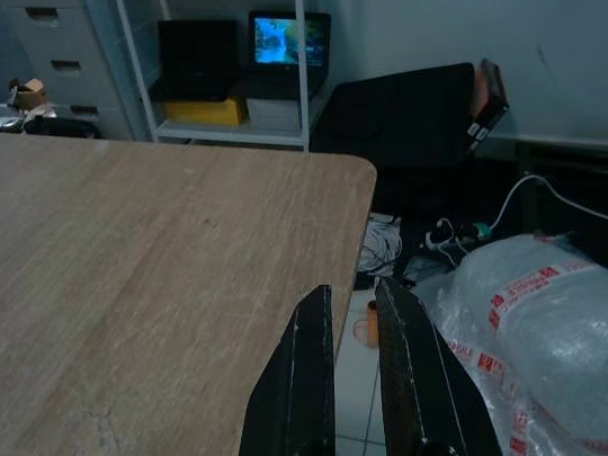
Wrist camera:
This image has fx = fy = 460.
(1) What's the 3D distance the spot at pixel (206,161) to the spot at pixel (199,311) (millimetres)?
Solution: 162
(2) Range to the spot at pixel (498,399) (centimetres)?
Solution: 86.3
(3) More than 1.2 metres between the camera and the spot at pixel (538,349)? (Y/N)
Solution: N
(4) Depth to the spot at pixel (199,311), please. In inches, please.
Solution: 12.3
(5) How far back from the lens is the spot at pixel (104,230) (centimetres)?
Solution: 38.9
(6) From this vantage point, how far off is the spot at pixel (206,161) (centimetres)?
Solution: 42.4
